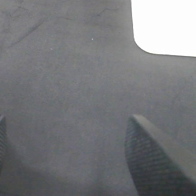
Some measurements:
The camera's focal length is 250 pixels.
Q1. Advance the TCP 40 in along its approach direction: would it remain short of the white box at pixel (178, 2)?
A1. No

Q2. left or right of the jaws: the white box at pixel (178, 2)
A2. Right!

